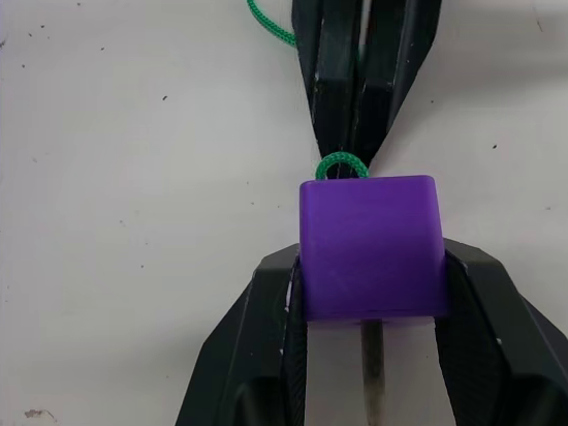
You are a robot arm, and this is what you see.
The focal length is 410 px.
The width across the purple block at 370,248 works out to 2.8 cm.
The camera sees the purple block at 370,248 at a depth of 7.9 cm.
